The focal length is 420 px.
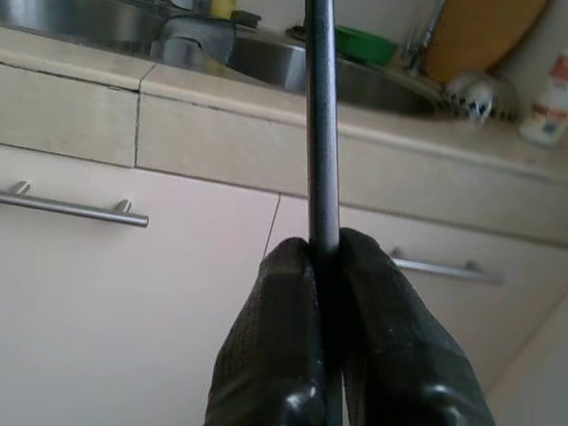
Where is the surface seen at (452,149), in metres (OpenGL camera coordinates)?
(0.174, 0.066, -0.431)

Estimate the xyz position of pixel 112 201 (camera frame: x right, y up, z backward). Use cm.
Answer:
(-17.6, 1.2, -42.7)

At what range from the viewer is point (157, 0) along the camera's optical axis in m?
0.806

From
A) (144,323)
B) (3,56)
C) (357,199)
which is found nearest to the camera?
(3,56)

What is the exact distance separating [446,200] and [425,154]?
0.062 m

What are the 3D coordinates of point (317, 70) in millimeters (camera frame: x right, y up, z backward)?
(7, 32, -94)

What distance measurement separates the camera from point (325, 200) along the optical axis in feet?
0.301

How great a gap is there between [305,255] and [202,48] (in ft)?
2.126

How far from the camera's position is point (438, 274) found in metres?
0.506

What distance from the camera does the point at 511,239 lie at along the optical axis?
487mm

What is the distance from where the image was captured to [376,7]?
89.4 cm

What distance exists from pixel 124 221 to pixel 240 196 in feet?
0.385

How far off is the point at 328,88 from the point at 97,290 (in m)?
0.469

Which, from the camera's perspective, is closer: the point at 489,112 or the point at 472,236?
the point at 472,236

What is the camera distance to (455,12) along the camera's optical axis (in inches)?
32.46

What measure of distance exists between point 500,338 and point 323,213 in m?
0.592

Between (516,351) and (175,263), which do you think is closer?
(175,263)

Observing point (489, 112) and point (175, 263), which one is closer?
point (175, 263)

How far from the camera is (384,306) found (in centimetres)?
6.5

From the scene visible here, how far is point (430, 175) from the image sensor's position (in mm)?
438

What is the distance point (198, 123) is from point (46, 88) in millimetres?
132

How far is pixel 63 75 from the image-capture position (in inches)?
14.25

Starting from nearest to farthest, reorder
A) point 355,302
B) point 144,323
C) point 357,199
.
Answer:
point 355,302 < point 357,199 < point 144,323
